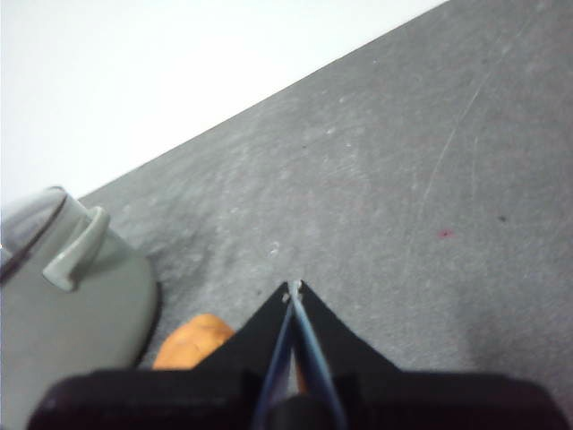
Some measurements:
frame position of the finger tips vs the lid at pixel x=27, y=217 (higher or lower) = lower
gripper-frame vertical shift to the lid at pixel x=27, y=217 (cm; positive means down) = 8.3
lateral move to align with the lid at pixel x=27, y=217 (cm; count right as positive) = -27.6
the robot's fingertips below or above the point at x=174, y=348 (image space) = above
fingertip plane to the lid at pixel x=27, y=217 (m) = 0.277
